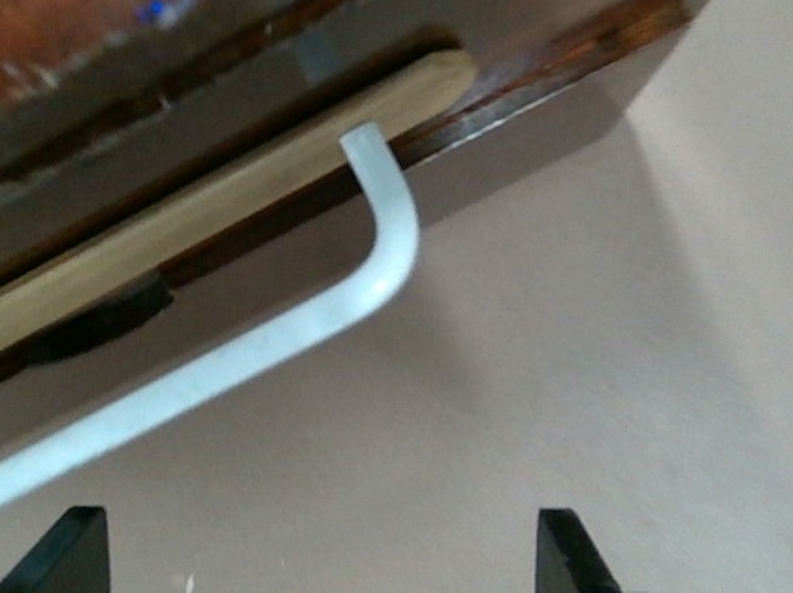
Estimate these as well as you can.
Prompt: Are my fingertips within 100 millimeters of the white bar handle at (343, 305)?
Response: Yes

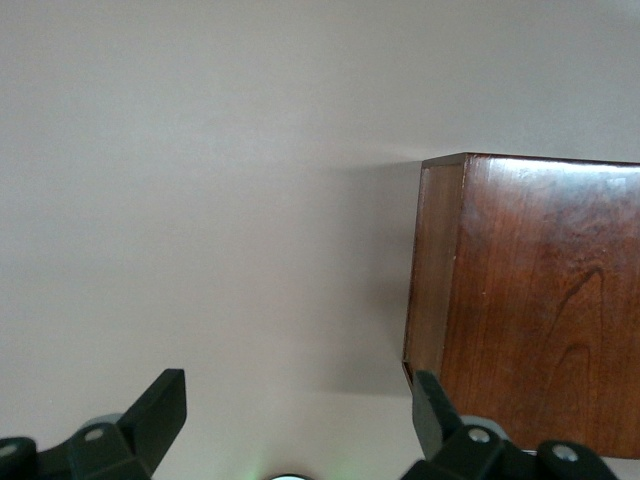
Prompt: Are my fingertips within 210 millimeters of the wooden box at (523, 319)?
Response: No

